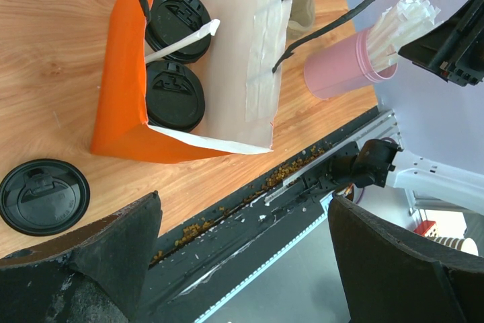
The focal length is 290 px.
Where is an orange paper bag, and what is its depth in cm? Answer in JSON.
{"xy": [232, 68], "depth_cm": 31.6}
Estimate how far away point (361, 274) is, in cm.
10.6
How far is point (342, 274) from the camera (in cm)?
12.6
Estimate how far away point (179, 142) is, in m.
0.220
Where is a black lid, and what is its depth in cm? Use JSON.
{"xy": [43, 194], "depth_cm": 34.7}
